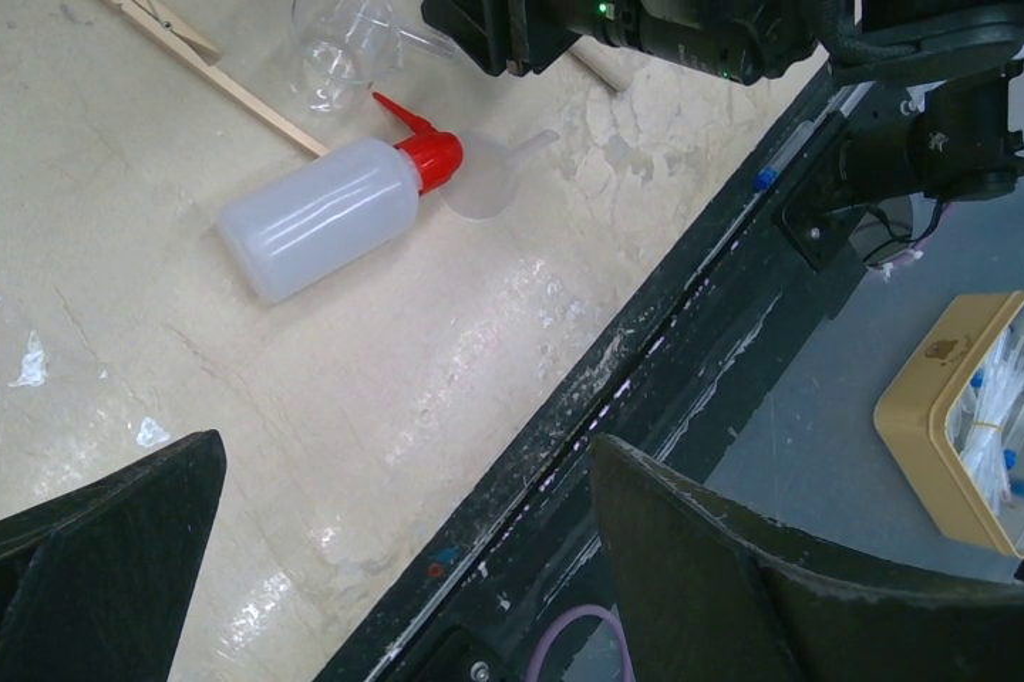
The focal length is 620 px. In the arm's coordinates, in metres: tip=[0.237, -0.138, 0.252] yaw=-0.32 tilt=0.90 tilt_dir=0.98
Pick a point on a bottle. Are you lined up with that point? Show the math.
Bottle: pixel (340, 205)
Where the gripper would land if lowered straight down: (290, 389)
Error right in the picture ≈ 0.019 m
Error up in the picture ≈ 0.103 m
Picture right, in the arm's axes = (cos(yaw), sin(yaw)) = (cos(-0.32), sin(-0.32)) = (0.949, -0.315)
Picture up, in the arm's axes = (-sin(yaw), cos(yaw)) = (0.315, 0.949)
Move = error right · picture right + error up · picture up = 0.019 · (0.949, -0.315) + 0.103 · (0.315, 0.949) = (0.050, 0.092) m
Target = tip + move = (0.237, -0.138) + (0.050, 0.092) = (0.287, -0.046) m
Length of the move = √(0.050² + 0.092²) = 0.105 m
Lined up (within 0.02 m)? 0.105 ≥ 0.02, so no
